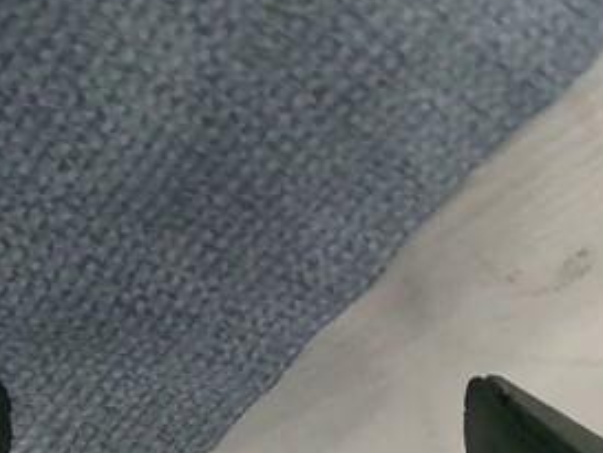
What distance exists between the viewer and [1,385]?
13.9 cm

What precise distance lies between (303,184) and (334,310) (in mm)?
26

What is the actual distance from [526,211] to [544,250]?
10 millimetres

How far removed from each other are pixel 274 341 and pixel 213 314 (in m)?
0.013

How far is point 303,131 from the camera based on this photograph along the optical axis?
12.6 centimetres

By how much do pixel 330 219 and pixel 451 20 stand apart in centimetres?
3.4

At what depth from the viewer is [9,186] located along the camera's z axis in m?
0.119

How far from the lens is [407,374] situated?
164 millimetres

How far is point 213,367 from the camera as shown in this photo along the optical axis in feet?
0.481

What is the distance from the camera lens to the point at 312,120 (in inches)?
4.93

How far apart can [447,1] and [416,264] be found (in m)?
0.046

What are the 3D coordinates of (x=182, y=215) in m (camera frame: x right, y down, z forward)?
(-0.018, -0.002, 0.128)

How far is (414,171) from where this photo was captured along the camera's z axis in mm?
134

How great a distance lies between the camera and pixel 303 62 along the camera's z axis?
4.75 inches

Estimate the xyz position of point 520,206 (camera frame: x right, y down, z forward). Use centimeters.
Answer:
(3.6, -0.3, 14.7)

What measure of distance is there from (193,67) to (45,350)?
0.171 ft

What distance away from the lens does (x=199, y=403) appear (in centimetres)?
15.0

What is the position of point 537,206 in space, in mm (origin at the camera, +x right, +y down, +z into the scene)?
(39, -3, 148)
